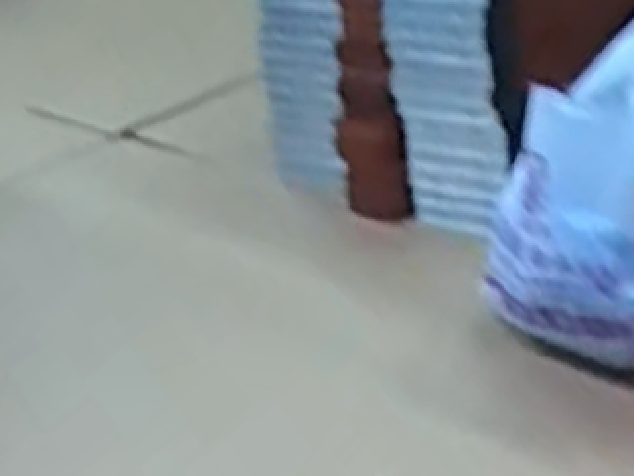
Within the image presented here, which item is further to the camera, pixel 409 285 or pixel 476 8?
pixel 409 285

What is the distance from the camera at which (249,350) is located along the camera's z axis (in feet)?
3.02

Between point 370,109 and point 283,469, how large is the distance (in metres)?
0.29

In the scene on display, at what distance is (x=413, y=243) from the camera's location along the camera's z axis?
97.4 centimetres

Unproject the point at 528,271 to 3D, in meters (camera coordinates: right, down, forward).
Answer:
(0.122, 0.019, 0.733)

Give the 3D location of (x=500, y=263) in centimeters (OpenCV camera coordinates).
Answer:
(11.0, 1.5, 75.9)

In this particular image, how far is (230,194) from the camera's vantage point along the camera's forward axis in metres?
1.06

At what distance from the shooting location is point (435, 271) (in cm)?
93.7

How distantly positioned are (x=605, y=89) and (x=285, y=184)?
378 millimetres

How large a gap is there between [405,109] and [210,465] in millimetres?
294

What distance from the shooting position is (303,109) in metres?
1.02

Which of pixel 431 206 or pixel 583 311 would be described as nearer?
pixel 583 311

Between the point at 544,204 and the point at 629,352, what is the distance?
0.10 metres

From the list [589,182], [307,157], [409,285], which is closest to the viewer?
[589,182]

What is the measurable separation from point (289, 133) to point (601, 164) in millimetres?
388

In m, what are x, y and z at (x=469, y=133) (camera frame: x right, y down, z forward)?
(0.112, -0.077, 0.925)

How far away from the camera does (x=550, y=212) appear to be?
2.305 feet

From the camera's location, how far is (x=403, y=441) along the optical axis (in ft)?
2.69

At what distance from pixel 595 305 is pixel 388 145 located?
0.29 metres

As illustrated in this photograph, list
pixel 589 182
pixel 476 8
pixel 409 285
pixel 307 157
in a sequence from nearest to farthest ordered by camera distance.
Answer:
pixel 589 182 → pixel 476 8 → pixel 409 285 → pixel 307 157

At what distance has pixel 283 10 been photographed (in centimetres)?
100.9

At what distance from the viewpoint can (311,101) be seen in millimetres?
1013
